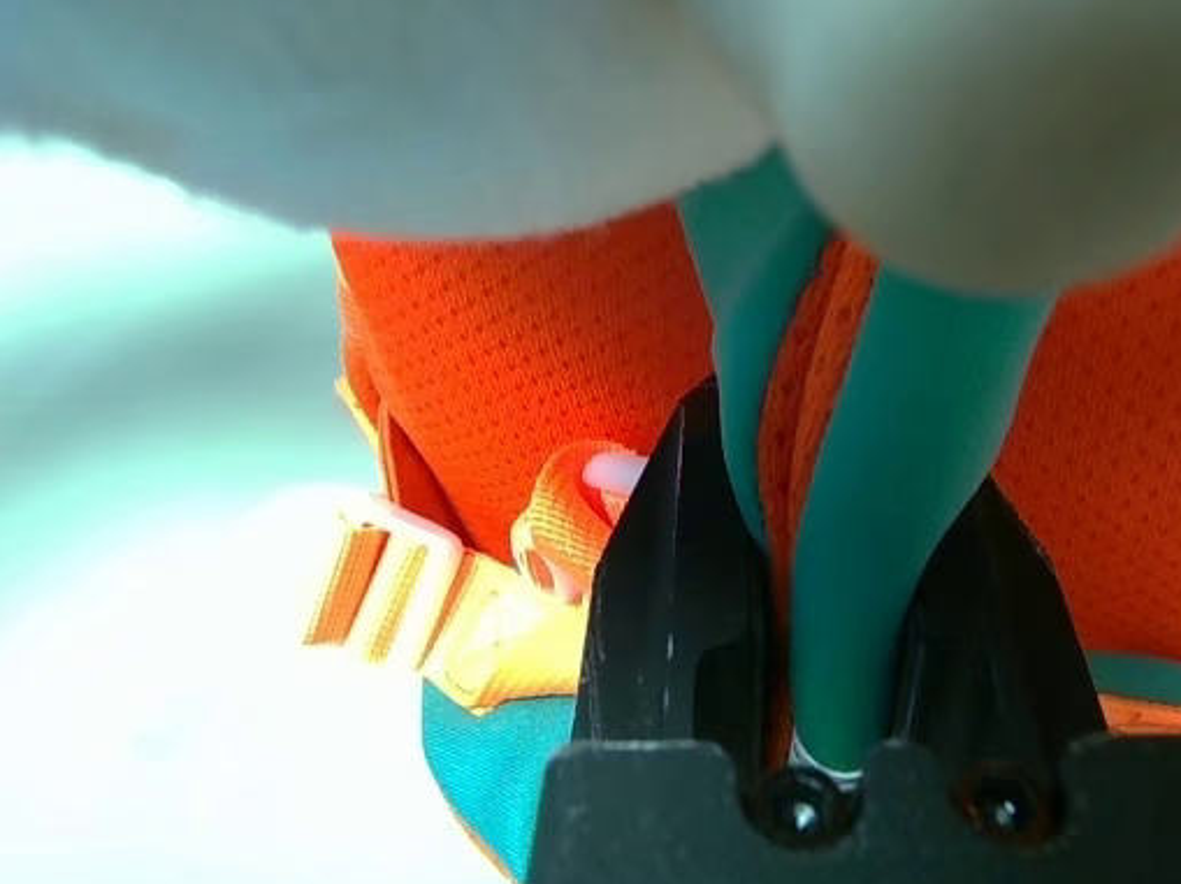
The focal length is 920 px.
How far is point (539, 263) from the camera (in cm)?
12.3
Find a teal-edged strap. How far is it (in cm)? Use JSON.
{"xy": [938, 365], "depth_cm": 7.0}
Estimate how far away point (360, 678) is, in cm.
20.8
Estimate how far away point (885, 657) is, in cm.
8.5
